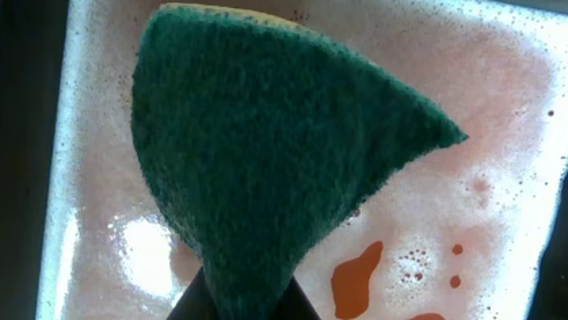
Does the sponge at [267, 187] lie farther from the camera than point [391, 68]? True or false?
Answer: false
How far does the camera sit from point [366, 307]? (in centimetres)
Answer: 16.8 cm
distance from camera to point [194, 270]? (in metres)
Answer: 0.158 m
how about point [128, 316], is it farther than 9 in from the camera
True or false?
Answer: false
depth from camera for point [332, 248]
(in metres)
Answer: 0.162 m
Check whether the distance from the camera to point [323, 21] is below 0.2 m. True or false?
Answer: true
